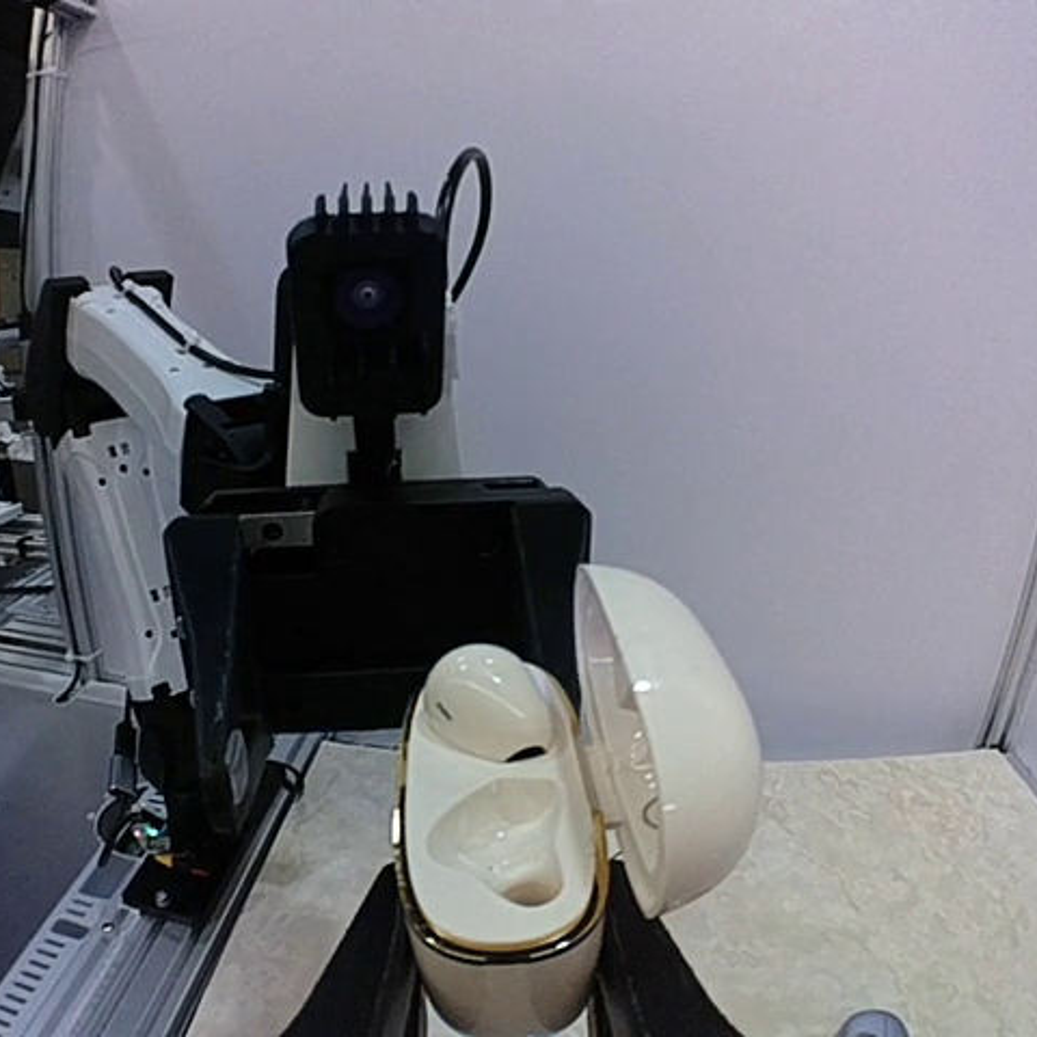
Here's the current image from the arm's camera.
Input: Compared with the lid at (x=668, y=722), which side edge of the frame is the seated earbud at (x=485, y=707) closer to, left or right?
A. left
B. right
Output: A
Input: In which direction, rightward or leftward from the camera, would a sideways sweep of the lid bring it into contact with the seated earbud at (x=485, y=707)?
A. rightward
B. leftward
Output: B
